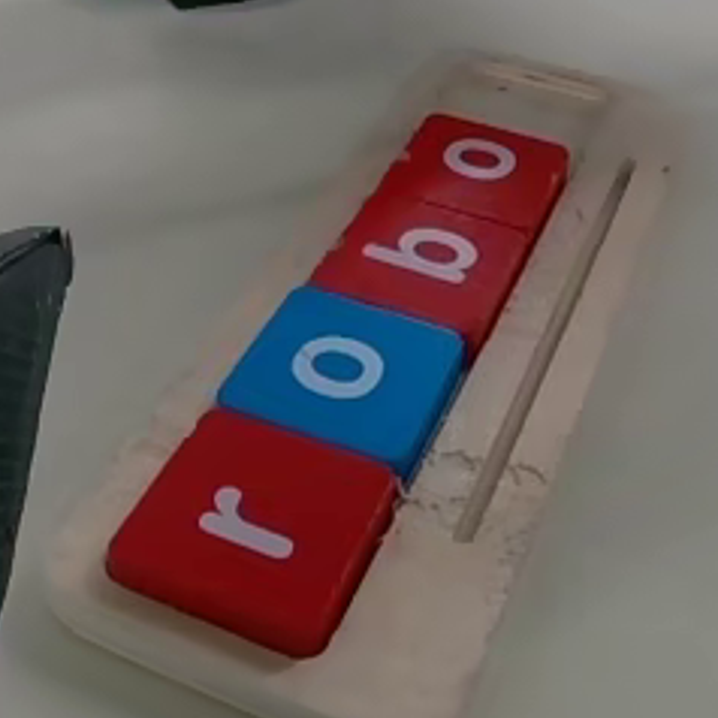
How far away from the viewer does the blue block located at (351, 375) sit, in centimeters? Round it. The blue block located at (351, 375) sits about 18cm away.
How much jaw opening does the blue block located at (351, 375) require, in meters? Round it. I'd say 0.03m.
